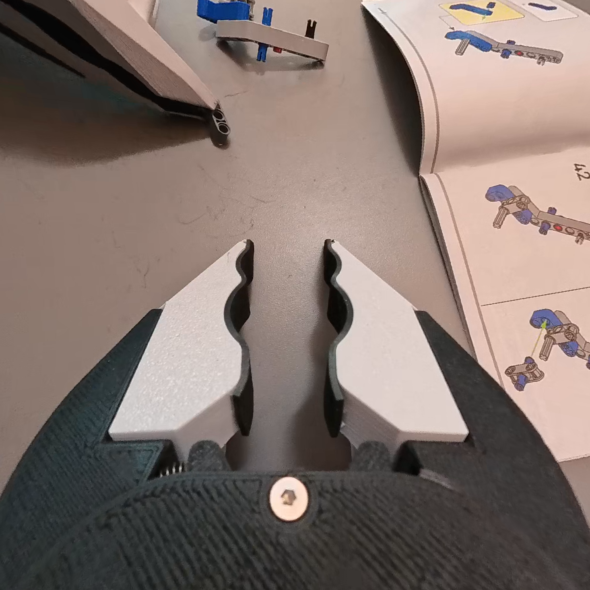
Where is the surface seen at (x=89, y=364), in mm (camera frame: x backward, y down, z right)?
(-142, 28, -90)

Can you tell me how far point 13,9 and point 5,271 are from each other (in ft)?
0.37

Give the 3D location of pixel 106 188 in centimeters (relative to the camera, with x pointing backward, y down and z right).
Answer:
(-15.8, -5.5, -9.5)

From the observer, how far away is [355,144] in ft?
0.55

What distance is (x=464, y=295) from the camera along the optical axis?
14.9cm

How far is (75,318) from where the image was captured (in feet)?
0.48

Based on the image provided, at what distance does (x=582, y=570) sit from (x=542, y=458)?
0.053 ft

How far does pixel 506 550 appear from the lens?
48 millimetres

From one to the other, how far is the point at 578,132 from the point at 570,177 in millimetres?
25

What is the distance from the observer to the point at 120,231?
0.15 m

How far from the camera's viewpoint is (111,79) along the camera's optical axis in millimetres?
148

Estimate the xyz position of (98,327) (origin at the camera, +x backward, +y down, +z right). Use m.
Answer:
(-0.145, 0.013, -0.088)

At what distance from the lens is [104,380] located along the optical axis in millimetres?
73

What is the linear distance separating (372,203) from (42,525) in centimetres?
15.6

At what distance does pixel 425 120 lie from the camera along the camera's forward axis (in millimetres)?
146

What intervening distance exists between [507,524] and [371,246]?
0.12 m

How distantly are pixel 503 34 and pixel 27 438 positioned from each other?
11.34 inches

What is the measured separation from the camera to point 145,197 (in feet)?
0.52
